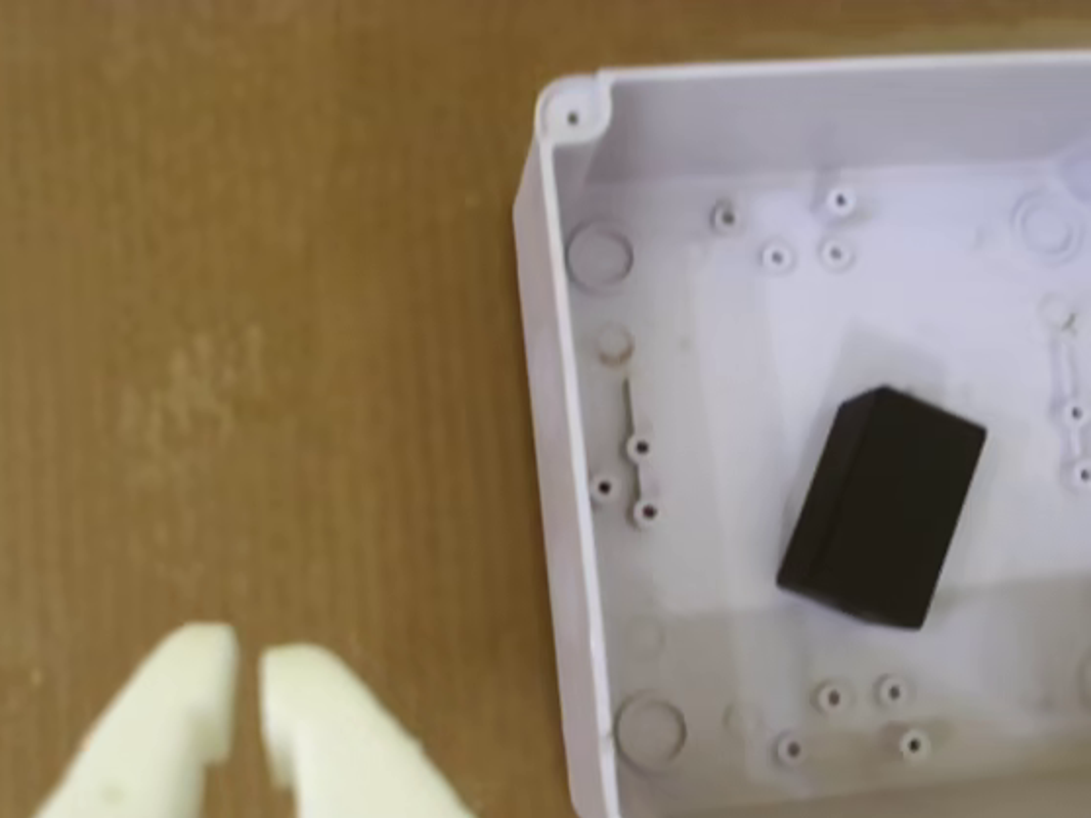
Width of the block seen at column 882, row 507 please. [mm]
Close to 25 mm.
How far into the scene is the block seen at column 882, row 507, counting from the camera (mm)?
Estimated at 277 mm.
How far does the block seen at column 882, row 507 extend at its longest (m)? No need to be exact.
It's about 0.04 m long.
